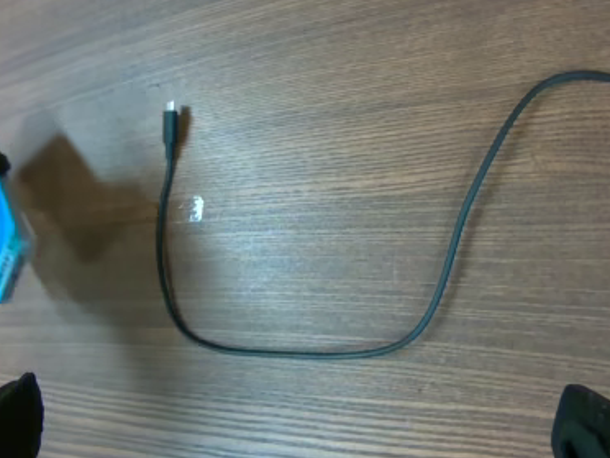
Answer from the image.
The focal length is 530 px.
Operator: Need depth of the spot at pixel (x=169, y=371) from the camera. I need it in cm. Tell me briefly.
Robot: The camera sees the spot at pixel (x=169, y=371) at a depth of 36.8 cm.
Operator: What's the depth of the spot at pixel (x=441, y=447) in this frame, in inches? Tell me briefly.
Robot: The range from the camera to the spot at pixel (x=441, y=447) is 11.4 in.
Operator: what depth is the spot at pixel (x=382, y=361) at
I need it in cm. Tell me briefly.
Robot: The spot at pixel (x=382, y=361) lies at roughly 30.7 cm from the camera.
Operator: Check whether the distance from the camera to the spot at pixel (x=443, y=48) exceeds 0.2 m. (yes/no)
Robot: Yes
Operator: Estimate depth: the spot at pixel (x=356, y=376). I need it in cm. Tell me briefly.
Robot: The camera is separated from the spot at pixel (x=356, y=376) by 31.3 cm.
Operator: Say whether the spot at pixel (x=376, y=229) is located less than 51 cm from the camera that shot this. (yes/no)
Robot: Yes
